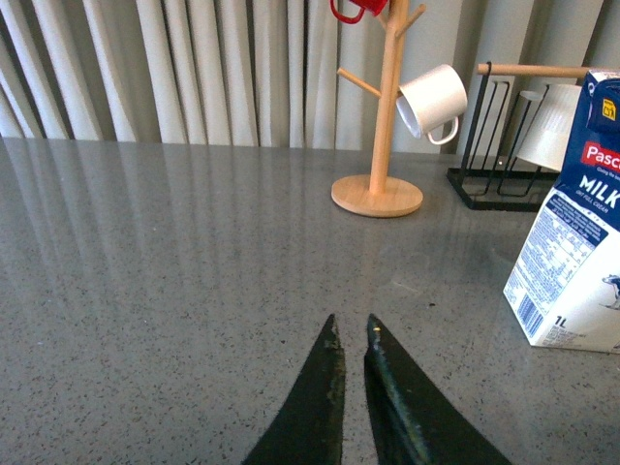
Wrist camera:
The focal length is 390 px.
Query: If I'm looking through this camera, how far away is pixel (x=515, y=338)?
Result: 12.3 inches.
Query: If I'm looking through this camera, how far away is pixel (x=102, y=213)?
Result: 18.7 inches.
Query: If I'm looking through this camera, how far away is pixel (x=325, y=237)?
Result: 17.5 inches.
Query: If I'm looking through this camera, how far away is pixel (x=502, y=291)?
Result: 14.5 inches.
Query: If I'm looking through this camera, how far away is pixel (x=500, y=294)?
Result: 14.3 inches.
Query: If I'm looking through this camera, how far away is pixel (x=54, y=358)?
Result: 10.8 inches.
Query: I need the actual distance from pixel (x=325, y=237) to pixel (x=54, y=358), not the on-screen one.
Result: 10.9 inches.
